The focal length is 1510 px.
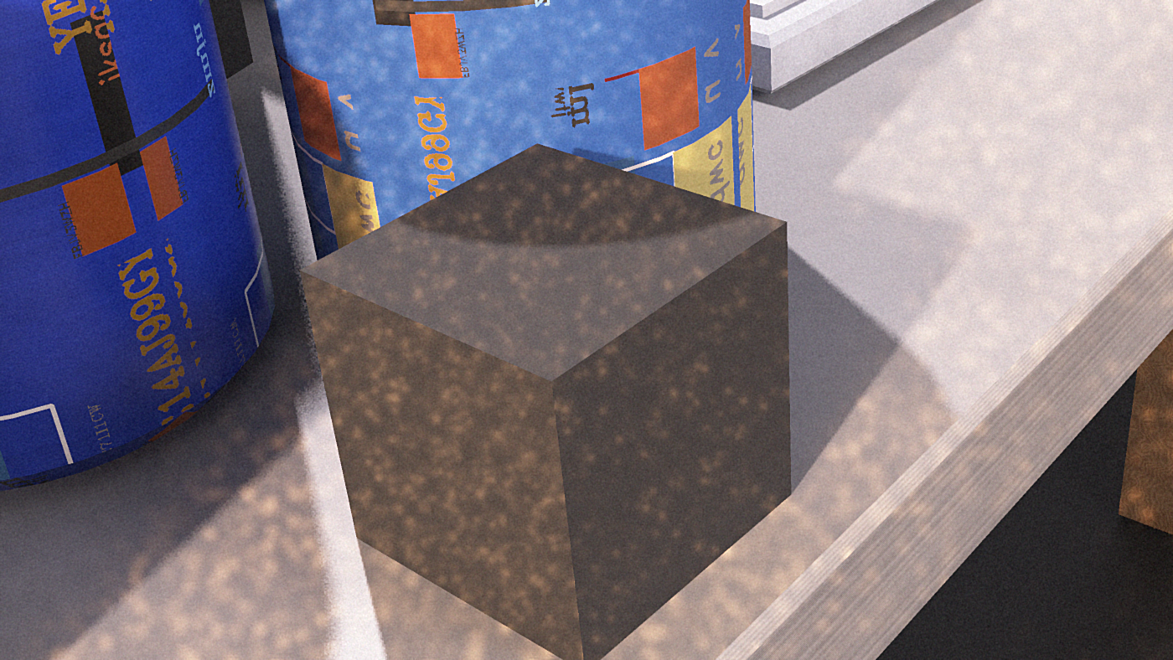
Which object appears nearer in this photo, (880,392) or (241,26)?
(880,392)

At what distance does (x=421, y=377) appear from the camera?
7.33 inches

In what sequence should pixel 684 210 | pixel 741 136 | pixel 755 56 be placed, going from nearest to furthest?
pixel 684 210 → pixel 741 136 → pixel 755 56

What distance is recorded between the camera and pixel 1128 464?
158.0 cm

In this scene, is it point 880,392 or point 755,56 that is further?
point 755,56

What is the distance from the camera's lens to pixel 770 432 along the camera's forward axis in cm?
20.8

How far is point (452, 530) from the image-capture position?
19.8 centimetres

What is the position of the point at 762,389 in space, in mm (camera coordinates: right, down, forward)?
(24, 8, 203)

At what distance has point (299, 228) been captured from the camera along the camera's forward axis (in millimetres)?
303

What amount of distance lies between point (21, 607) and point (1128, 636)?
4.661 ft

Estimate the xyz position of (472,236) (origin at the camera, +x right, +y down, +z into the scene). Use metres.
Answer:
(-0.015, -0.012, 0.198)

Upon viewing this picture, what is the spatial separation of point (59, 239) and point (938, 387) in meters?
0.134

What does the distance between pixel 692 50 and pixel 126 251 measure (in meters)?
0.091

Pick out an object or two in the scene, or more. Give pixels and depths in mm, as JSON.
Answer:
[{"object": "cube", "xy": [559, 390], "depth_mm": 169}]

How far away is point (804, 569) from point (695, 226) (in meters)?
0.049

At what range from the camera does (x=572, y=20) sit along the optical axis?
0.726ft

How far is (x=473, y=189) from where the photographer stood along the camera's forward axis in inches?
8.28

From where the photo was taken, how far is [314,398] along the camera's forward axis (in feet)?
0.821
